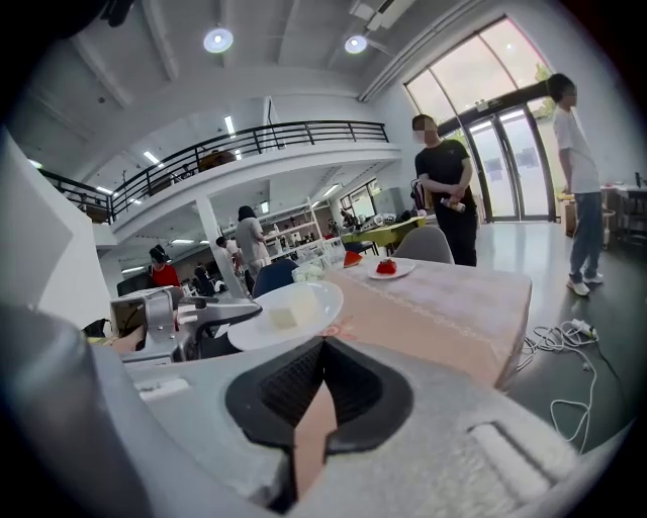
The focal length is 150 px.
In this photo, of the spot at [416, 348] and the spot at [359, 292], the more distant one is the spot at [359, 292].
Looking through the camera, the spot at [417, 195] is about 3.43 metres away.
The spot at [284, 137] has a depth from the camera of 2.89 metres.
Relative to the camera, the spot at [230, 133] sits at a depth of 2.64 metres.
